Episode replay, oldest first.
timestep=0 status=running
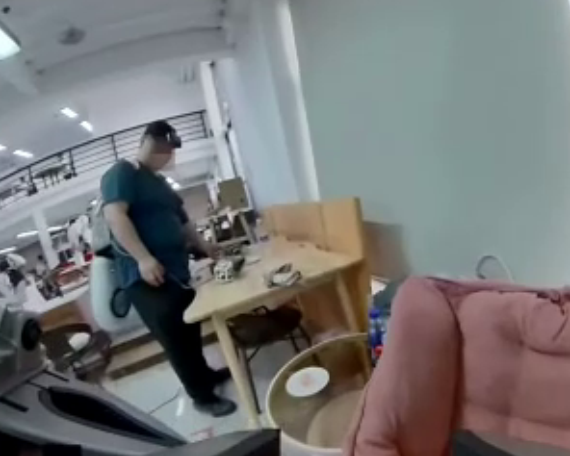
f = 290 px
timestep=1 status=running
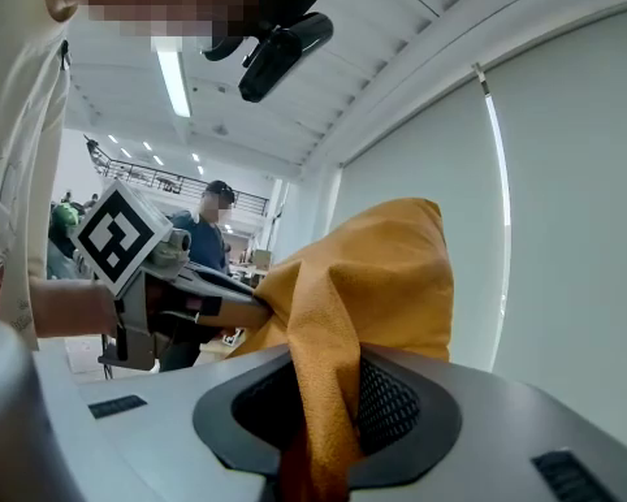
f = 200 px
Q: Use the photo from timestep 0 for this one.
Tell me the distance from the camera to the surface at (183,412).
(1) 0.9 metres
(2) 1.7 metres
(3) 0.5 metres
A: 2
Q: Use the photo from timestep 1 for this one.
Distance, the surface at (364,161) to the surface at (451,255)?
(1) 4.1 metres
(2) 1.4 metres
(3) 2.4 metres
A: 2
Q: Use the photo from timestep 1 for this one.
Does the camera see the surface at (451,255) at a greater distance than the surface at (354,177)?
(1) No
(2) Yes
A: 1
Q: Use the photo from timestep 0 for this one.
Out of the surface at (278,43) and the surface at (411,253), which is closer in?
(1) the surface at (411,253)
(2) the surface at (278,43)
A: 1
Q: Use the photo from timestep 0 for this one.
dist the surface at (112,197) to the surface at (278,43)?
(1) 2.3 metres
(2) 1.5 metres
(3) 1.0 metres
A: 2
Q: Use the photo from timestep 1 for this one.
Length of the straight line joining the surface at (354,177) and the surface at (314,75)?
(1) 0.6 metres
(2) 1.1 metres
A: 2
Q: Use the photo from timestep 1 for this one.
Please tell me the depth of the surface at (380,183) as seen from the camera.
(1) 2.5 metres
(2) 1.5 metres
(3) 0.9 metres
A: 2
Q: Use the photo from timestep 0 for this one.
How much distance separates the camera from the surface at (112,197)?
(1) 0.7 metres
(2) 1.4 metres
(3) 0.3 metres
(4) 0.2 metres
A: 2
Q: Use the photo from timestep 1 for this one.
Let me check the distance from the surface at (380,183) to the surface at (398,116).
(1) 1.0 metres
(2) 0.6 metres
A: 2
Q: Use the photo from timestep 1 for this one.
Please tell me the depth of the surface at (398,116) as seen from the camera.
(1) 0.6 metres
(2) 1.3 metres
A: 2
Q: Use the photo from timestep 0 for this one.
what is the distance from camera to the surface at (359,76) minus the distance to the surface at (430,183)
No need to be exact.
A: 0.3 metres
